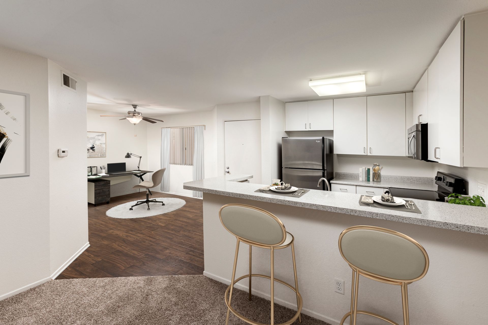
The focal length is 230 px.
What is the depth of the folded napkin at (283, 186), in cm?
207.6
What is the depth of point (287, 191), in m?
2.04
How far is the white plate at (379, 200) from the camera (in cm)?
157.9
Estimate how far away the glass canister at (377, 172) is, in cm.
398.0
